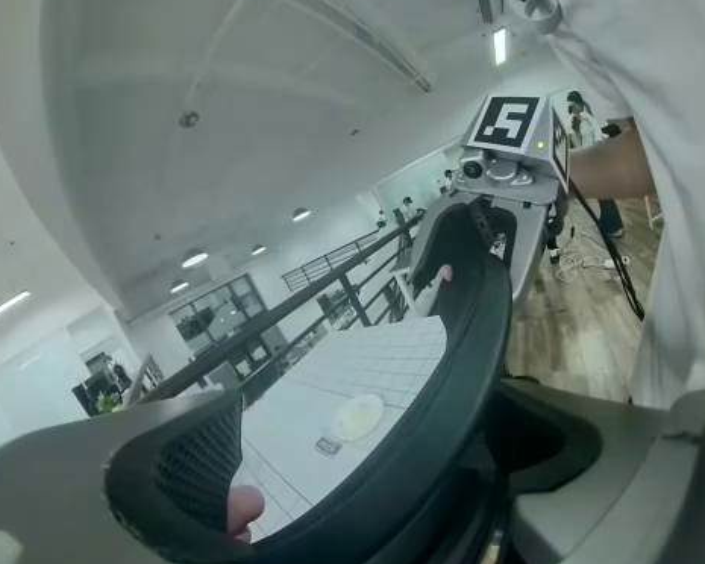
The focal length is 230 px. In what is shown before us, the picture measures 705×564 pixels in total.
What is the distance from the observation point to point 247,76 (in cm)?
199.2

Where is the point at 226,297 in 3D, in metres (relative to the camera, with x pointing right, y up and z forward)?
(-3.709, -0.508, 6.301)

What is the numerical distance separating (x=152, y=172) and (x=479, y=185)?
3942 mm

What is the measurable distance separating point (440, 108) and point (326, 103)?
8.845ft

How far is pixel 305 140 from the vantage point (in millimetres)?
3958

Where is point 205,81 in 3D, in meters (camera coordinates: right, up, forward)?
(-1.643, 2.176, 1.725)

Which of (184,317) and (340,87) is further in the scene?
(184,317)

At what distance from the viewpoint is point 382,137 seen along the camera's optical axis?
4.93 m

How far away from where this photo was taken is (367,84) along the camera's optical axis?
3.17 m

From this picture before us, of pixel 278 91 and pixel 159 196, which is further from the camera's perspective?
pixel 159 196

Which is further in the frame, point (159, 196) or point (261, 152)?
point (261, 152)

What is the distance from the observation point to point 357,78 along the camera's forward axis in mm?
2912

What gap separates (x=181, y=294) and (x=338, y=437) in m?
7.15

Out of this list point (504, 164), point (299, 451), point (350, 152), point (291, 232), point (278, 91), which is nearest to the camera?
point (504, 164)

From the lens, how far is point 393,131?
479.3 centimetres

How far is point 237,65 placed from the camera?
5.798 feet

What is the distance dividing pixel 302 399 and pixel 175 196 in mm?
4147

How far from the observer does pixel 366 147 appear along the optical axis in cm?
514.8

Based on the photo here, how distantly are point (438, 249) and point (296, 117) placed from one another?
4.14 metres

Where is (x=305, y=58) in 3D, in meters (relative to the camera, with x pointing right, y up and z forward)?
(-0.618, 2.832, 2.126)

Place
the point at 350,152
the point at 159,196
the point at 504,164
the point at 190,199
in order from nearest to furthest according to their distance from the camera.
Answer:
the point at 504,164 → the point at 159,196 → the point at 190,199 → the point at 350,152

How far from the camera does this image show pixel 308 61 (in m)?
2.19

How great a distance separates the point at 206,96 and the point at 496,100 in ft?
10.53
